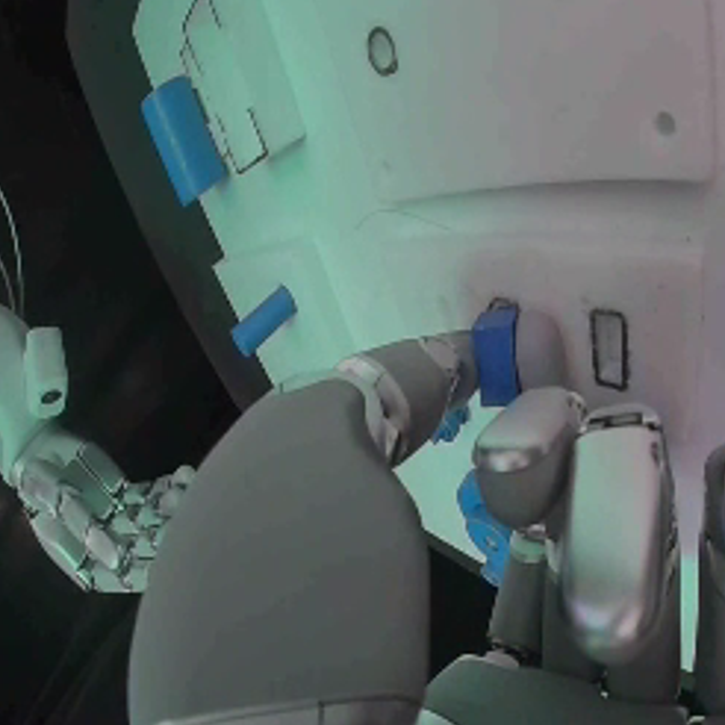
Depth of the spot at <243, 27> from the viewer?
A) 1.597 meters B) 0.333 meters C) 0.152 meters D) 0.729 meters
C
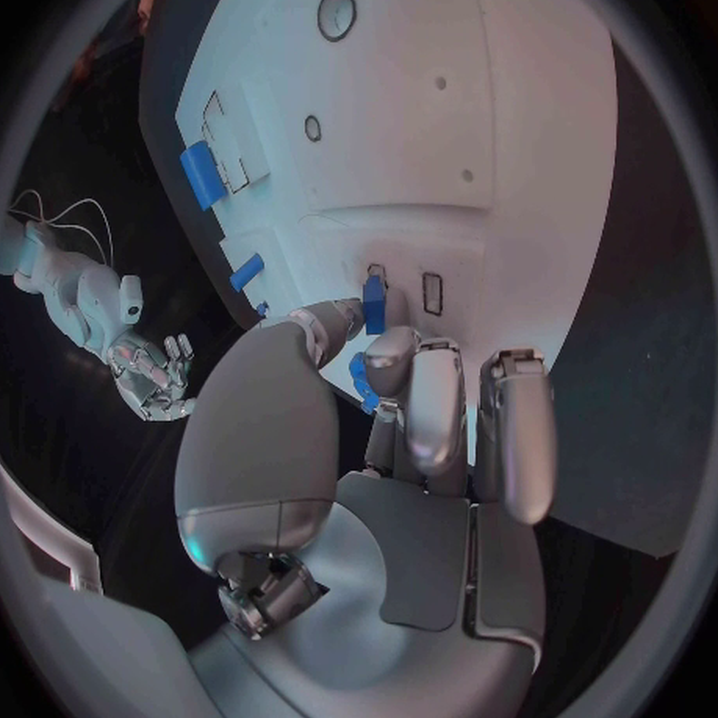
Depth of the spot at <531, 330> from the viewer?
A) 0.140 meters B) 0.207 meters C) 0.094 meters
C
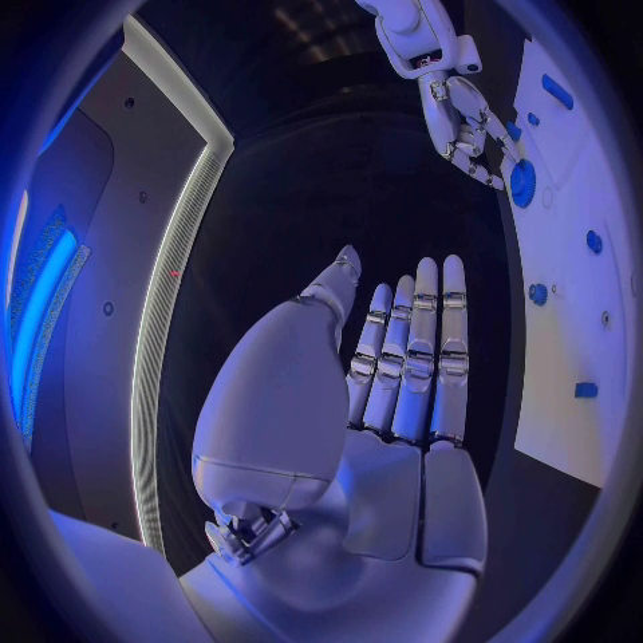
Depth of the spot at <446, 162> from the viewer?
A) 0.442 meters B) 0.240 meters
A
